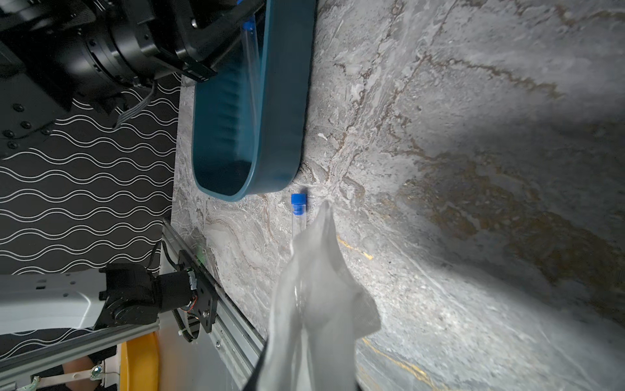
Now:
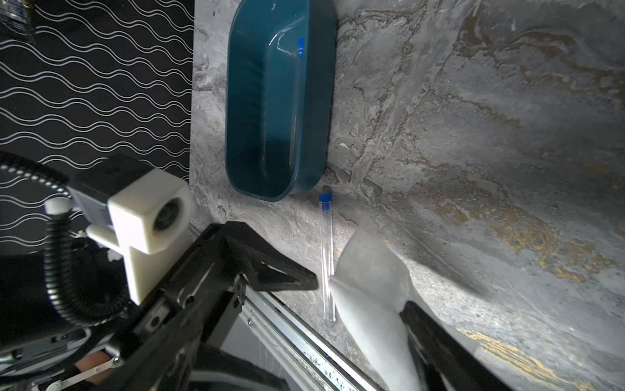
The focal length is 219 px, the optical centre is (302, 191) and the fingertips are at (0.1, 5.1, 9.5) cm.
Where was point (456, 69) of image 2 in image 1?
[461, 24]
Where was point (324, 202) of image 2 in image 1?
[297, 205]
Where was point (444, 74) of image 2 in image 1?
[445, 33]
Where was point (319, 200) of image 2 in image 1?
[292, 202]
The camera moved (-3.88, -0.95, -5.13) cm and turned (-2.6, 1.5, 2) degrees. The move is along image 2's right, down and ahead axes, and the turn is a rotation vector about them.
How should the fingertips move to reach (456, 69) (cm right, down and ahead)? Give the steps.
In image 1: (461, 24)
Lens distortion: small
Without the rotation = (461, 24) rotated by (2.6, -1.5, -2) degrees = (452, 5)
Parallax in y = 5 - 69 = -64 px
Pixels from centre = 5 - 191 = -186 px
Depth = (focal length * move down - pixels from centre * move ahead) / parallax = (219 * (-0.95) - (-186) * (-5.13)) / (-64) = (-208.05 - 954.18) / (-64) = -1162.23 / (-64) = 18.2 cm
Right of the camera: about 12.9 cm
Down from the camera: about -9.6 cm
From the fingertips = (right, down, depth) - fingertips = (12.9, -9.6, 18.2) - (0.1, 5.1, 9.5) = (12.8, -14.7, 8.7) cm
Between the fingers? no
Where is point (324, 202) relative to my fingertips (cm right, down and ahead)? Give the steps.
In image 1: (297, 205)
Lens distortion: small
Without the rotation = (297, 205) rotated by (2.6, -1.5, -2) degrees = (292, 195)
Parallax in x = 292 - 324 = -32 px
Pixels from centre = 292 - 302 = -10 px
Depth = (focal length * move right - pixels from centre * move ahead) / parallax = (219 * (-3.88) - (-10) * (-5.13)) / (-32) = (-849.72 - 51.3) / (-32) = -901.02 / (-32) = 28.2 cm
Right of the camera = (x - centre x) * depth / focal length = (324 - 302) * 28.2 / 219 = 2.8 cm
Down from the camera = (y - centre y) * depth / focal length = (202 - 191) * 28.2 / 219 = 1.4 cm
From the fingertips = (right, down, depth) - fingertips = (2.8, 1.4, 28.2) - (0.1, 5.1, 9.5) = (2.7, -3.7, 18.7) cm
Between the fingers? no
